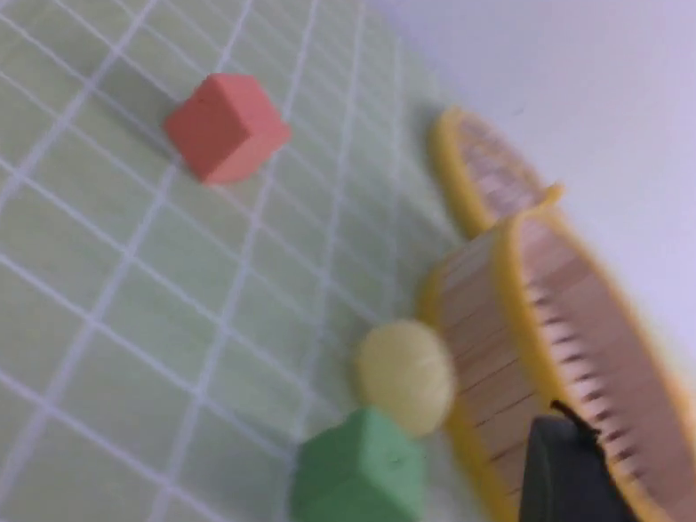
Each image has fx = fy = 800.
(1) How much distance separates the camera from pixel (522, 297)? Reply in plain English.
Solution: The distance between the camera and pixel (522, 297) comes out to 40.8 cm.
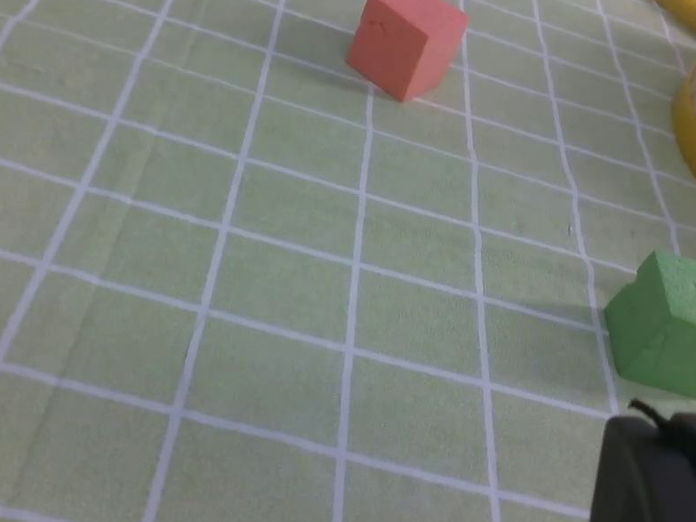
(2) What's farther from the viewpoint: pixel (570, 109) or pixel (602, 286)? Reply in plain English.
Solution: As for pixel (570, 109) and pixel (602, 286), the farther away is pixel (570, 109).
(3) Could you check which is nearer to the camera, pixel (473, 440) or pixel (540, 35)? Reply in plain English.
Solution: Comparing pixel (473, 440) with pixel (540, 35), the nearer to the camera is pixel (473, 440).
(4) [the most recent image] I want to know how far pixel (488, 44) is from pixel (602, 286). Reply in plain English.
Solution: The distance from pixel (488, 44) to pixel (602, 286) is 16.8 cm.
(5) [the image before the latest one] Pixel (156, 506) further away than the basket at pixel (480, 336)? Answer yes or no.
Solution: No
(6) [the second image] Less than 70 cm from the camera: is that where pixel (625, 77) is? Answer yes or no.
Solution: Yes
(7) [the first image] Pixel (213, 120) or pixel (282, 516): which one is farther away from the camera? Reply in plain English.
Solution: Depth comparison of pixel (213, 120) and pixel (282, 516): the farther is pixel (213, 120).
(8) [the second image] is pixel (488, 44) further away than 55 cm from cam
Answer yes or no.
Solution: No
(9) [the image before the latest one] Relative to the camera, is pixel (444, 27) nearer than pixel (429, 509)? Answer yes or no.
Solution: No
